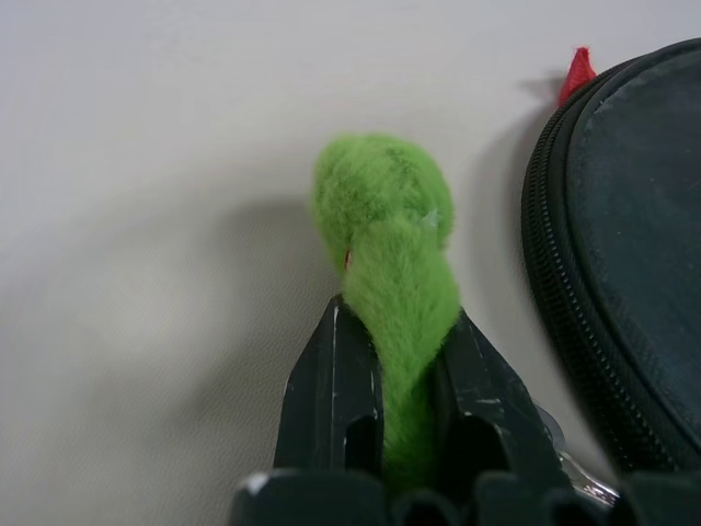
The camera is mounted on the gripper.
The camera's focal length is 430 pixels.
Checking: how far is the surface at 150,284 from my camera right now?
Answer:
0.109 m
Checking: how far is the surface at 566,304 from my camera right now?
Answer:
0.101 m
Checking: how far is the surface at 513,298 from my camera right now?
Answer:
0.114 m
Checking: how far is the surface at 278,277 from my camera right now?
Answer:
0.110 m
